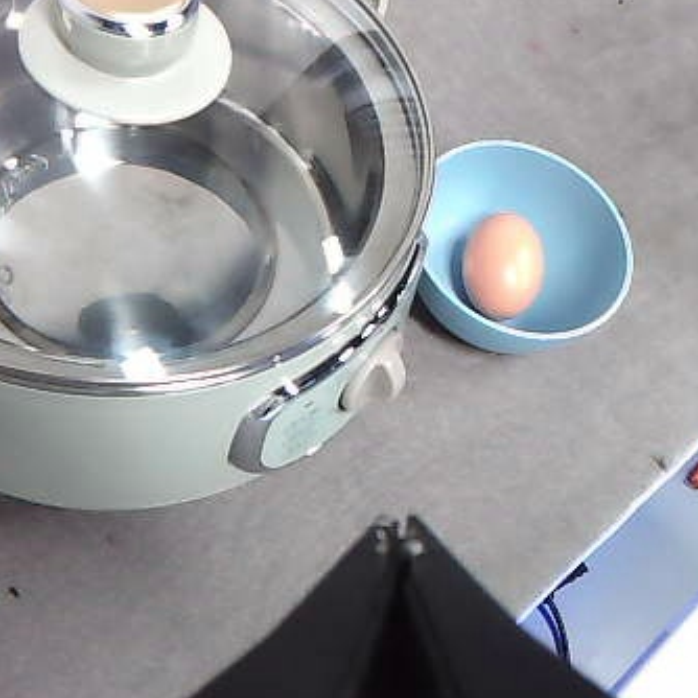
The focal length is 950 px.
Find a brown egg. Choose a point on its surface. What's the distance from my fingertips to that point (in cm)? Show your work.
Where the fingertips would meet: at (397, 548), depth ≈ 13.3 cm
Brown egg: at (504, 251), depth ≈ 48.9 cm
Forward = object depth - fingertip depth = 48.9 - 13.3 = 35.6 cm
Right of the fingertips ≈ 5.5 cm
Down from the fingertips ≈ -8.1 cm
Straight-line distance = sqrt(forward^2 + right^2 + down^2) = sqrt(35.6^2 + 5.5^2 + (-8.1)^2) = 36.9 cm
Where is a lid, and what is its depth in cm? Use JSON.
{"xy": [115, 210], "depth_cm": 45.6}
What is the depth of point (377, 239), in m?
0.370
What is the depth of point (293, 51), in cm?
42.3
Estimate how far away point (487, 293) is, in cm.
48.9
